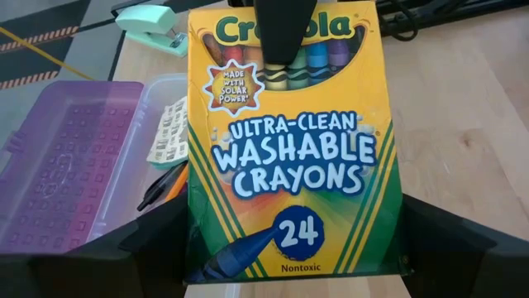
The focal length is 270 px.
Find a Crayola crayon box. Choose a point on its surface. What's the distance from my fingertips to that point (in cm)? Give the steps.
Where the fingertips would meet: pixel (291, 198), depth ≈ 11.0 cm
Crayola crayon box: pixel (296, 194), depth ≈ 8.5 cm
Forward = object depth - fingertip depth = 8.5 - 11.0 = -2.5 cm
Right of the fingertips ≈ -0.1 cm
Down from the fingertips ≈ -0.5 cm
Distance = sqrt(forward^2 + right^2 + down^2) = sqrt((-2.5)^2 + (-0.1)^2 + (-0.5)^2) = 2.6 cm
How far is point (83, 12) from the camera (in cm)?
250.3
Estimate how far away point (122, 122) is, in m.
0.309
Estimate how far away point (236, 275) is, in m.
0.080
